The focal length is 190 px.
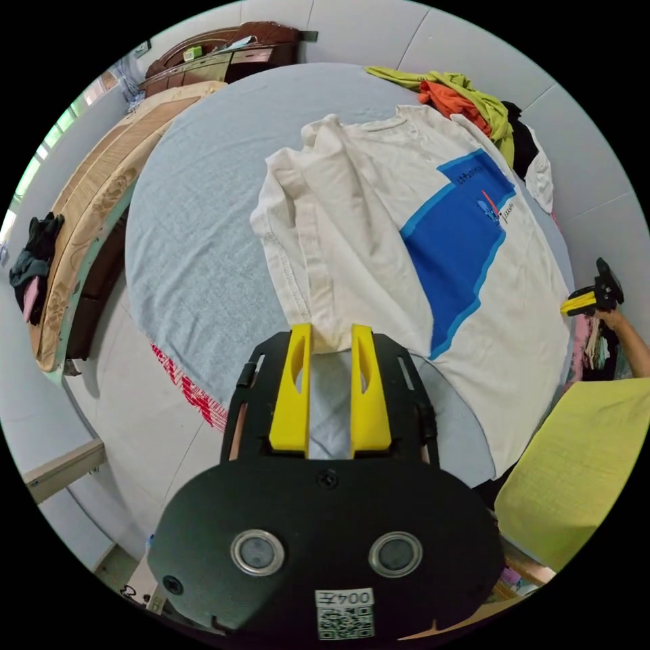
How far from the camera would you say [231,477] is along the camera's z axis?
44 mm

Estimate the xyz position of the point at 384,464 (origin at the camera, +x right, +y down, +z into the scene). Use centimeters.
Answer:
(1.7, 4.1, 5.0)

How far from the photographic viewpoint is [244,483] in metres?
0.04

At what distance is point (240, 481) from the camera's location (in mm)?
43

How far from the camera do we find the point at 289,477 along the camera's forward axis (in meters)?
0.05

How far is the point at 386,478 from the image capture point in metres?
0.05

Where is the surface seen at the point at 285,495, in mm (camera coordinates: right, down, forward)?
(-12, 46, 41)

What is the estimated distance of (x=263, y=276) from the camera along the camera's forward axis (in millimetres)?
190

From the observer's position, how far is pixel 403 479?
0.148 ft

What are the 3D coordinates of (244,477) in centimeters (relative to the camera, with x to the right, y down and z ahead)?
(-2.5, 4.4, 4.4)

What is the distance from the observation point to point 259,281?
18.8cm

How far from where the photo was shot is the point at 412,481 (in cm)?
4.4
